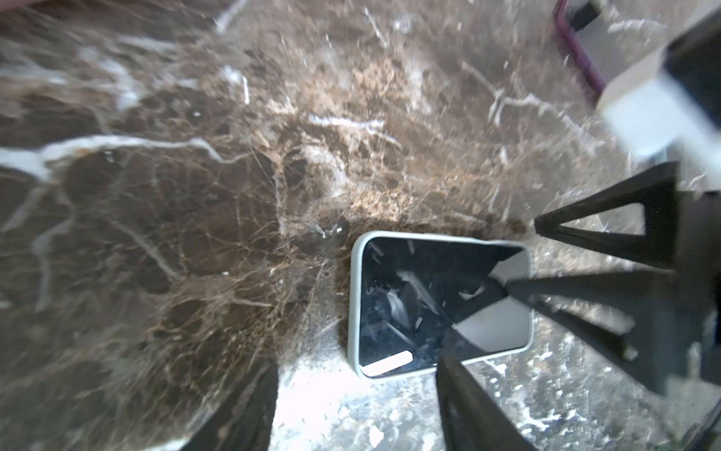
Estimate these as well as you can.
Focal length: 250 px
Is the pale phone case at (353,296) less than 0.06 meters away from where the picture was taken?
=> No.
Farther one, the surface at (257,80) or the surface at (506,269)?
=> surface at (506,269)
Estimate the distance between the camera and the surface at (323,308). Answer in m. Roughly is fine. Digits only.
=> 0.13
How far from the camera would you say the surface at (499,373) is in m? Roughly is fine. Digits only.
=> 0.18
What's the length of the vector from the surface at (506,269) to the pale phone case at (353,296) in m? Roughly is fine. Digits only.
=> 0.12
